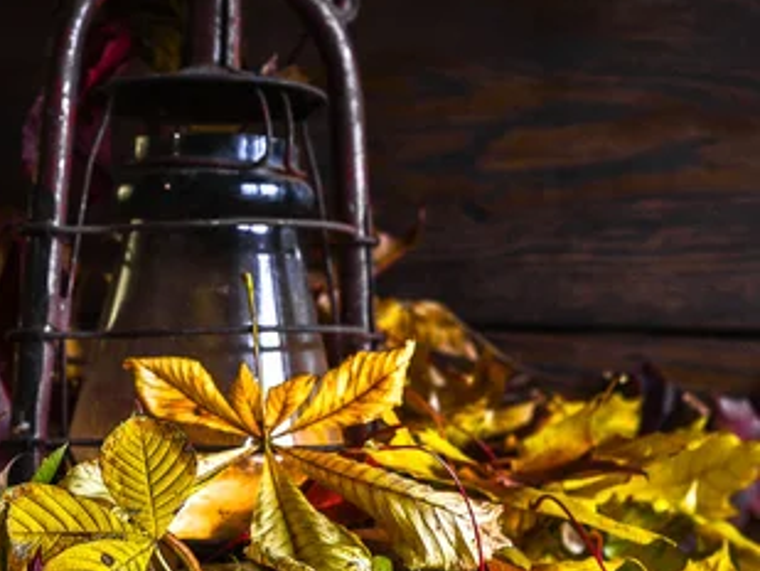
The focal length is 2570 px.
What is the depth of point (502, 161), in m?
1.102
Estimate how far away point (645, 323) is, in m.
1.101
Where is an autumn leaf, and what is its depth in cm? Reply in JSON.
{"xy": [340, 473], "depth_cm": 79.3}
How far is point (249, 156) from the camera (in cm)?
86.9
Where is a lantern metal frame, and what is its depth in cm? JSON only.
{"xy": [210, 62], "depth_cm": 89.5}
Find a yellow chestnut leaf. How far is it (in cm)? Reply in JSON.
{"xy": [409, 510], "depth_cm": 78.1}
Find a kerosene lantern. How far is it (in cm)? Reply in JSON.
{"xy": [190, 185], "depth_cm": 86.3}
